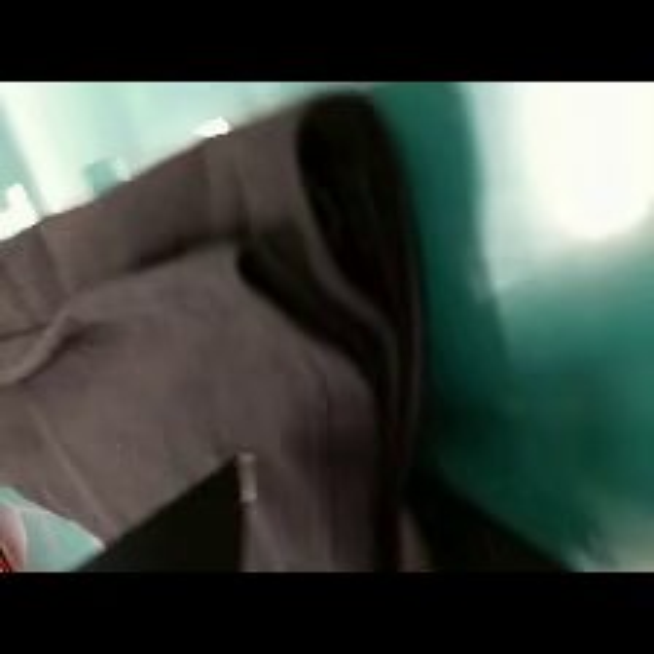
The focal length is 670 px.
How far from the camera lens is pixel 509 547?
0.112m

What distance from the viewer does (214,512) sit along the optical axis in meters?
0.132

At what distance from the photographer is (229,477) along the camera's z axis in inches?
5.87

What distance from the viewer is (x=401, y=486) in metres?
0.147

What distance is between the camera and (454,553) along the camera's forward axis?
0.367ft
